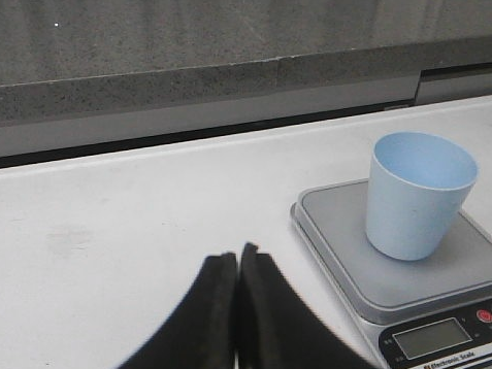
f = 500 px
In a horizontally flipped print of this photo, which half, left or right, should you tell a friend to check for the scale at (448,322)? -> left
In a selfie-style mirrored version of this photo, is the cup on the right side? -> no
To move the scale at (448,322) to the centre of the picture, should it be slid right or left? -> left
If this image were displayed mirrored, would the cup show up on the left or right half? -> left
